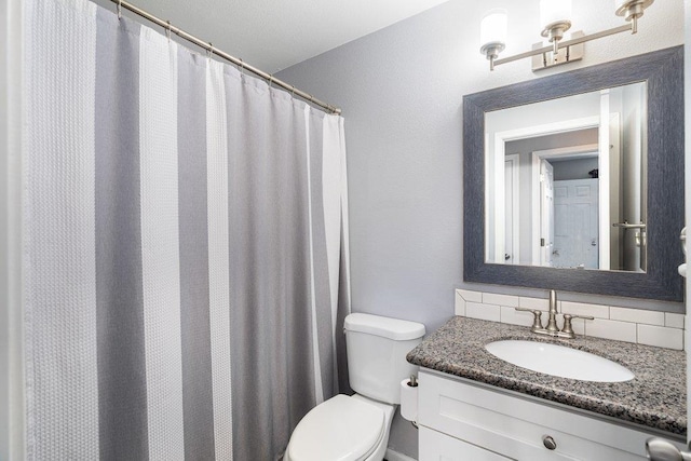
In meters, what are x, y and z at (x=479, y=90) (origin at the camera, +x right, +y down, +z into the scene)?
(0.61, -0.63, 1.43)

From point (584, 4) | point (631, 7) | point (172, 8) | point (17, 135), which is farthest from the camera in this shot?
point (172, 8)

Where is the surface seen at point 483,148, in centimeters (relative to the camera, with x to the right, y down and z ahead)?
(62, -37, 142)

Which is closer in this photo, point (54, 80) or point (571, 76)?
point (54, 80)

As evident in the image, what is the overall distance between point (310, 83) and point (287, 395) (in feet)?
5.87

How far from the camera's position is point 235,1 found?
1.47 metres

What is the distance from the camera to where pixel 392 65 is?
1.67 metres

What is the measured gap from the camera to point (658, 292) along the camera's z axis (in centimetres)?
110

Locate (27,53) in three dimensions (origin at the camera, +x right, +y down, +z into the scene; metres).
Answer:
(-0.80, -0.44, 0.80)

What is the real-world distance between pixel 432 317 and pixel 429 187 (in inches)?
25.6

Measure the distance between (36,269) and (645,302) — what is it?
74.7 inches

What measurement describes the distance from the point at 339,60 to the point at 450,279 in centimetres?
139

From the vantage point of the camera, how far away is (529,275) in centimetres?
133

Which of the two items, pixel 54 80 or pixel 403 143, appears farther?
pixel 403 143

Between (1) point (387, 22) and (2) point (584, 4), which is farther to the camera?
(1) point (387, 22)

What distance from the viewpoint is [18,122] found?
782 mm

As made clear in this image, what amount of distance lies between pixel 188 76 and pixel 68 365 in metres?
0.98

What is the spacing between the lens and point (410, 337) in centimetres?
149

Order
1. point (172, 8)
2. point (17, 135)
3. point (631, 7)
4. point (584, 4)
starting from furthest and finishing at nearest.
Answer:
point (172, 8), point (584, 4), point (631, 7), point (17, 135)

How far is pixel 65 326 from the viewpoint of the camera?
0.86 metres

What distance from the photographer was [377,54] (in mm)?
1725

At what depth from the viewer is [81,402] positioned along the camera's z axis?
0.89 meters

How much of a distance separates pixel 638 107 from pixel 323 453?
5.52 feet
